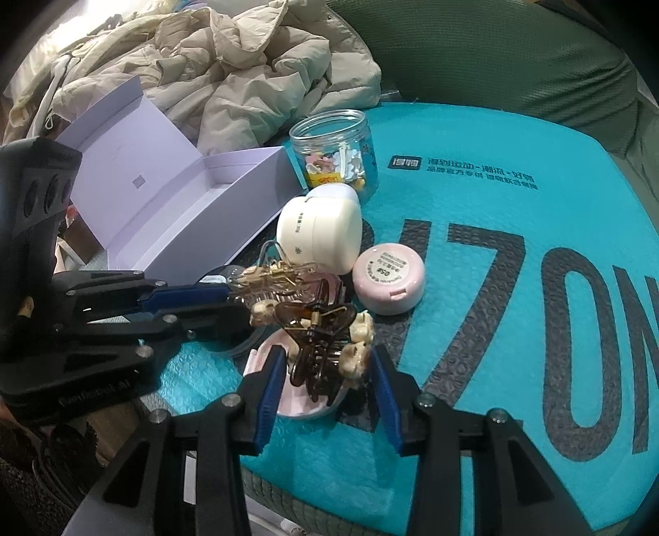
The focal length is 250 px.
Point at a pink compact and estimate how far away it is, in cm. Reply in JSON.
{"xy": [389, 278], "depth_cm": 15.3}
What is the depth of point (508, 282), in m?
0.147
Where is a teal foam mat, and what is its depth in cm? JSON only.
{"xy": [515, 198], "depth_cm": 19.0}
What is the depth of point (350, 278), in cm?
18.1
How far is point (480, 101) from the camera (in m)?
0.364
